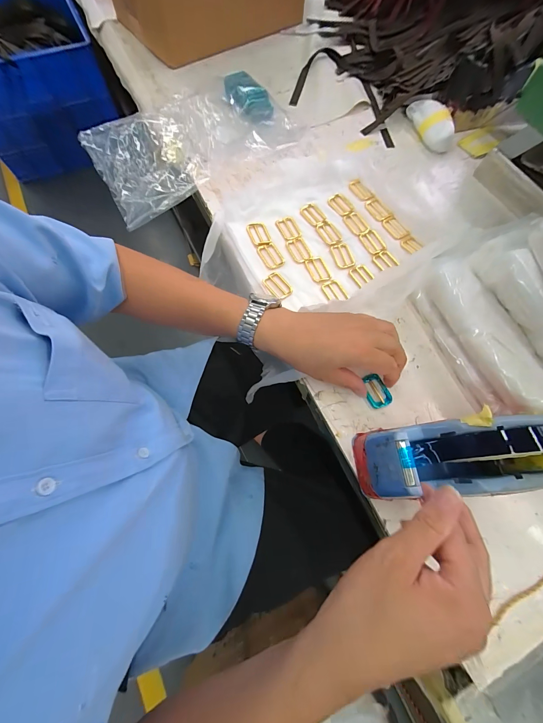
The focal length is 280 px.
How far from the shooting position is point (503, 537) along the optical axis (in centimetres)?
32.0

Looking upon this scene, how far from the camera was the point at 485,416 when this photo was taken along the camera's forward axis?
0.279 metres

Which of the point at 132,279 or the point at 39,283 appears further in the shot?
the point at 132,279

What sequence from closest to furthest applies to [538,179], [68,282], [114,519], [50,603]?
[50,603], [114,519], [68,282], [538,179]

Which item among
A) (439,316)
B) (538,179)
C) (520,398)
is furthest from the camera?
(538,179)

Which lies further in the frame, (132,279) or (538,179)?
(538,179)

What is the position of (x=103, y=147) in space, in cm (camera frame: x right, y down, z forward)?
(-31.0, -39.6, 52.4)

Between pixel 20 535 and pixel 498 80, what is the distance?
0.879 meters

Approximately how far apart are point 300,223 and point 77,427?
427 millimetres

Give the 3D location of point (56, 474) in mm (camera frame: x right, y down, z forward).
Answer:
(-145, 76, 191)

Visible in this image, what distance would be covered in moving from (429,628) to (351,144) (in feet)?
2.214

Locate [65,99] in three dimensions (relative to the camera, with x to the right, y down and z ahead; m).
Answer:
(-0.939, -1.196, 1.290)

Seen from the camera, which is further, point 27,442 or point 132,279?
point 132,279

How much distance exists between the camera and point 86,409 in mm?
218

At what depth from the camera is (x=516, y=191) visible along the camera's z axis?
475 mm

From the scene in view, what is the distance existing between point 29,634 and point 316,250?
1.599 feet

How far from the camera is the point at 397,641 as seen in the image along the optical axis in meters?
0.170

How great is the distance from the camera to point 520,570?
1.000 ft

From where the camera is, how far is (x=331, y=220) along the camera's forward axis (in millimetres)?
472

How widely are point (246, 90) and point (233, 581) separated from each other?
825 millimetres

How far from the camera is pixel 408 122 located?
565 millimetres

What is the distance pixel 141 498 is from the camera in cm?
24.5

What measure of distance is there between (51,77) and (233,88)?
1348 millimetres
